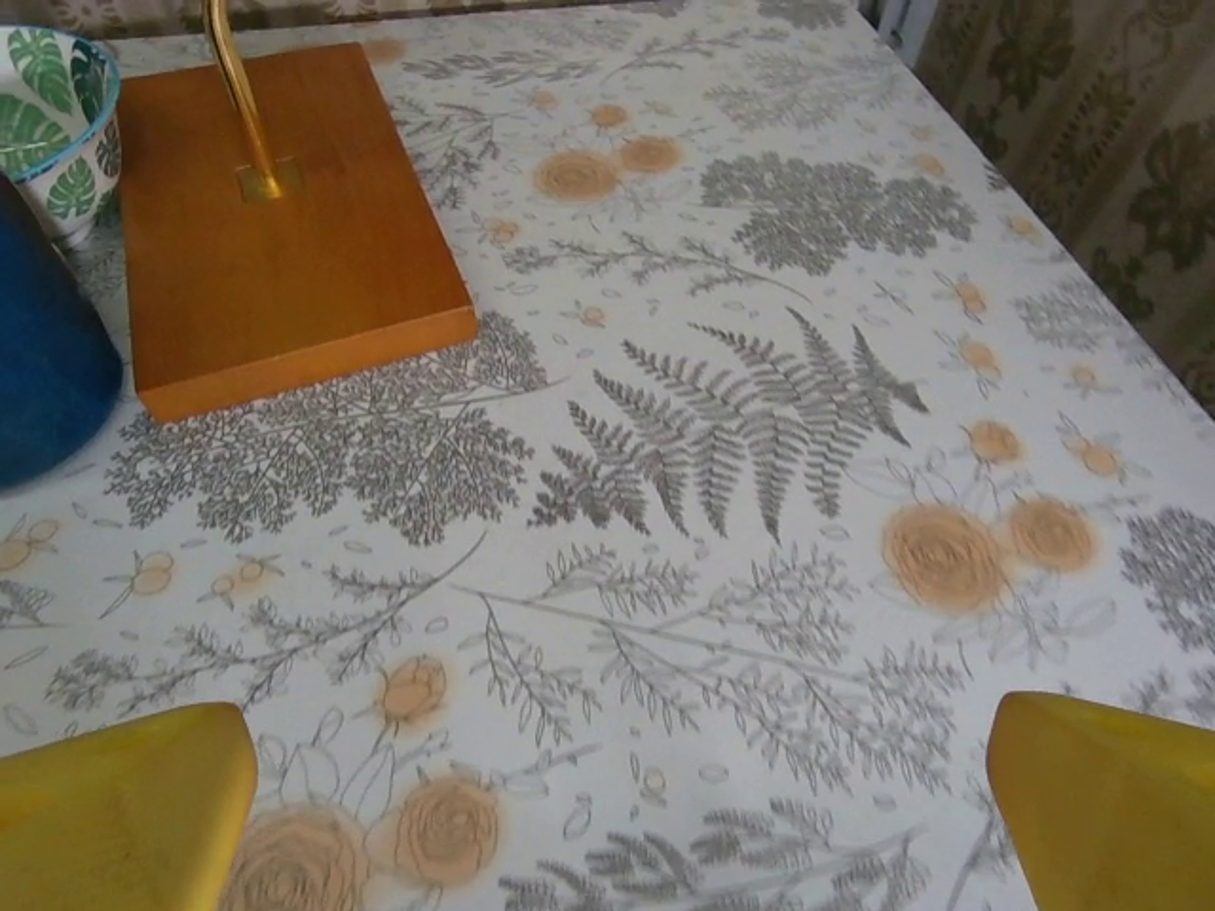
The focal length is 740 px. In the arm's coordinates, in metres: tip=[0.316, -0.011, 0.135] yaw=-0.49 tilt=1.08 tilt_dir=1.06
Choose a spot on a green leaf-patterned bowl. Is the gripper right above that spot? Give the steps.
Green leaf-patterned bowl: pixel (52, 162)
Where the gripper would land: (606, 873)
Error right in the picture ≈ -0.194 m
Error up in the picture ≈ 0.215 m
Picture right, in the arm's axes = (cos(yaw), sin(yaw)) = (cos(-0.49), sin(-0.49)) = (0.882, -0.471)
Picture up, in the arm's axes = (-sin(yaw), cos(yaw)) = (0.471, 0.882)
Move = error right · picture right + error up · picture up = -0.194 · (0.882, -0.471) + 0.215 · (0.471, 0.882) = (-0.070, 0.281) m
Goal = tip + move = (0.316, -0.011) + (-0.070, 0.281) = (0.246, 0.270) m
Length of the move = √((-0.070)² + 0.281²) = 0.290 m
Lined up (within 0.02 m)? 0.290 ≥ 0.02, so no
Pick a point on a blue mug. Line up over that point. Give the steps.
Blue mug: pixel (61, 365)
Where the gripper would land: (606, 873)
Error right in the picture ≈ -0.173 m
Error up in the picture ≈ 0.139 m
Picture right, in the arm's axes = (cos(yaw), sin(yaw)) = (cos(-0.49), sin(-0.49)) = (0.882, -0.471)
Picture up, in the arm's axes = (-sin(yaw), cos(yaw)) = (0.471, 0.882)
Move = error right · picture right + error up · picture up = -0.173 · (0.882, -0.471) + 0.139 · (0.471, 0.882) = (-0.087, 0.204) m
Goal = tip + move = (0.316, -0.011) + (-0.087, 0.204) = (0.229, 0.193) m
Length of the move = √((-0.087)² + 0.204²) = 0.222 m
Already lined up (within 0.02 m)? 0.222 ≥ 0.02, so no
